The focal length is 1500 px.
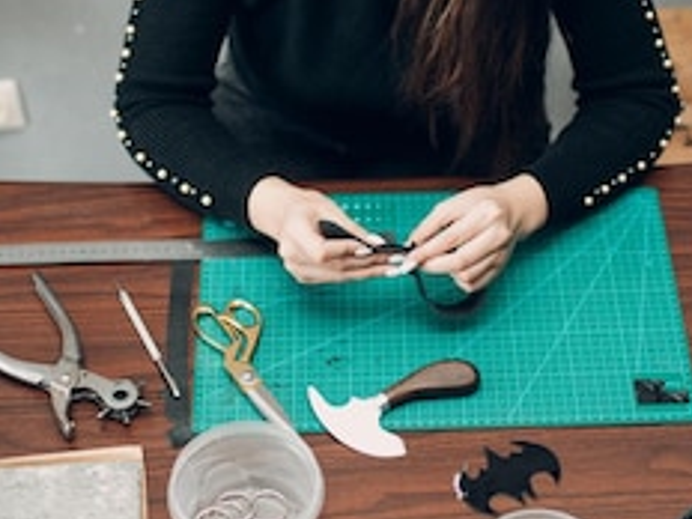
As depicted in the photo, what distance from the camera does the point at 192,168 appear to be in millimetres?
1452

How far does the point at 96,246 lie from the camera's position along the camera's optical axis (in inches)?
56.1

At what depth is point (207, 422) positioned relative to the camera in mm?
1272

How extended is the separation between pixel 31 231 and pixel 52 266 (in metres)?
0.05

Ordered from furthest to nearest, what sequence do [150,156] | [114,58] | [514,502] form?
[114,58] → [150,156] → [514,502]

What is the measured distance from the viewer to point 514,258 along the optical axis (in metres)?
1.43

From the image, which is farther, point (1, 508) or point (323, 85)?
point (323, 85)

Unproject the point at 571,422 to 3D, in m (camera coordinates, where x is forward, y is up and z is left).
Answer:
(1.27, -0.14, -0.19)

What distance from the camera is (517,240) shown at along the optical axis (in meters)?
1.41

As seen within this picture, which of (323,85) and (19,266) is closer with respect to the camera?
(19,266)

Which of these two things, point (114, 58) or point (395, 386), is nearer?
point (395, 386)

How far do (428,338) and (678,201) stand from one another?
31cm

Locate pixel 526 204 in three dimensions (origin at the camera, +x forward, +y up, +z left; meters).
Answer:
(1.40, 0.05, -0.17)

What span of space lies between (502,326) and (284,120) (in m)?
0.51

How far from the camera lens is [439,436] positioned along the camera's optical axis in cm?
126

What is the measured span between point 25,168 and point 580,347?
1.40m

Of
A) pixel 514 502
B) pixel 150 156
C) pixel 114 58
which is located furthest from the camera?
pixel 114 58

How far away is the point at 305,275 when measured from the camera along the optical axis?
4.41 ft

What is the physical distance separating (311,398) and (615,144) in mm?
423

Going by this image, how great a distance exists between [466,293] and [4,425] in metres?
0.42

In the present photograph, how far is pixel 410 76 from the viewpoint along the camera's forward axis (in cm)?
163

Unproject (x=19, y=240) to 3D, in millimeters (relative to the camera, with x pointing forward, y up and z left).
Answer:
(1436, 19, 310)

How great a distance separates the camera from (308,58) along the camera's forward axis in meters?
1.66
